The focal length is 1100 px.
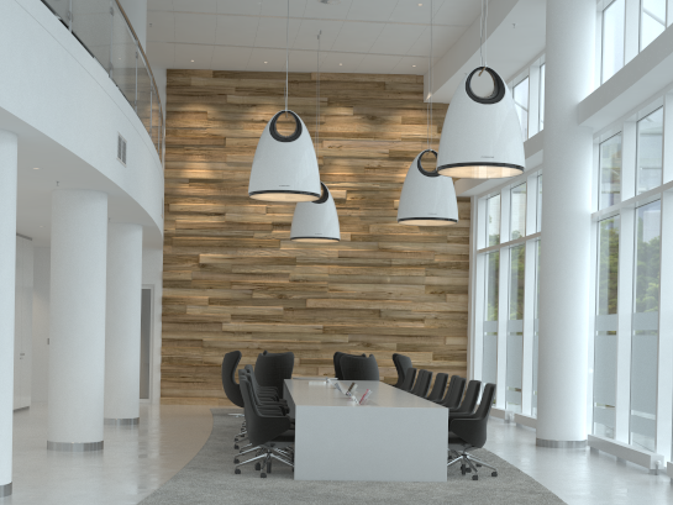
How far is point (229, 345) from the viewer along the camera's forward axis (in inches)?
858

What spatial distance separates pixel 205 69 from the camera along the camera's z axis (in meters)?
22.2

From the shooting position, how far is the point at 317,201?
62.1 ft

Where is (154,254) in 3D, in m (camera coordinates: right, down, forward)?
(-3.64, 0.06, 21.95)

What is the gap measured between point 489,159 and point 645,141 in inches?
153

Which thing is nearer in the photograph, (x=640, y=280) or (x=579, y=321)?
(x=640, y=280)

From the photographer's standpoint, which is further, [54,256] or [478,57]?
[478,57]

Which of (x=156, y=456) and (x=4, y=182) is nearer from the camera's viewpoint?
(x=4, y=182)

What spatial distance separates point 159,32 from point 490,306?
26.2ft

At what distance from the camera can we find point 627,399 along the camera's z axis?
13.8m

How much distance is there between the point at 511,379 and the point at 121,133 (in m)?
9.65

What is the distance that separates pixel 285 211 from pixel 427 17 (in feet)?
17.5

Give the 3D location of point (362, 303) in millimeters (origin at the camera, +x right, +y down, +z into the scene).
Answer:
(518, 1021, 21939)

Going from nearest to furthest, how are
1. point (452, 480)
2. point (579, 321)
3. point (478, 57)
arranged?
point (452, 480), point (579, 321), point (478, 57)

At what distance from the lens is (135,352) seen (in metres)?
16.8

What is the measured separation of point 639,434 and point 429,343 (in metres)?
8.79

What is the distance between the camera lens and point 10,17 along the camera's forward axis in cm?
859

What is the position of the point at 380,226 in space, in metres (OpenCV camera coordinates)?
(0.89, -0.51, 22.12)

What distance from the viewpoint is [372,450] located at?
34.8 feet

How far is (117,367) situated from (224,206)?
6142 mm

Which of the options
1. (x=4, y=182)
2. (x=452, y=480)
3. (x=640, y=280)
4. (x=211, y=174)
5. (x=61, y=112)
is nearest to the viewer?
(x=4, y=182)

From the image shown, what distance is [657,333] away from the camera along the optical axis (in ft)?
40.5

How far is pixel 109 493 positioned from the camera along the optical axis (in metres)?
9.45
